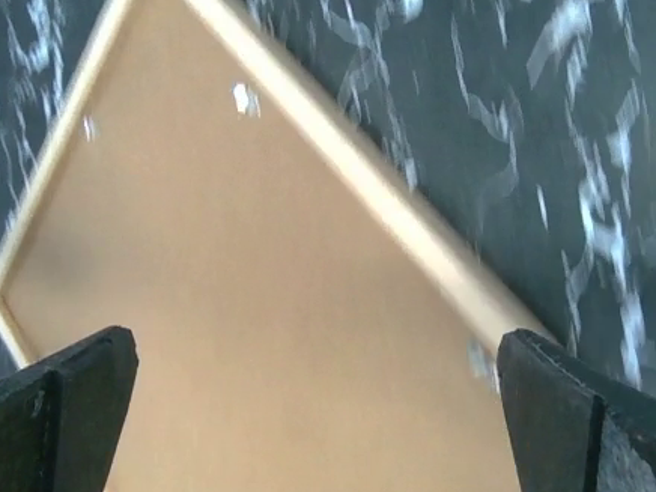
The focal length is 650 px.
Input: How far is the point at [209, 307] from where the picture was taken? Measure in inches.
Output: Looks like 15.9 in.
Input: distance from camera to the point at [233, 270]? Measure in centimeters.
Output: 38.8 cm, roughly.
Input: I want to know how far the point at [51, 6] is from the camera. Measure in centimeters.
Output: The point at [51, 6] sits about 48.3 cm away.
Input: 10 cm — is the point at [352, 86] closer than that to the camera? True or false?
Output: false
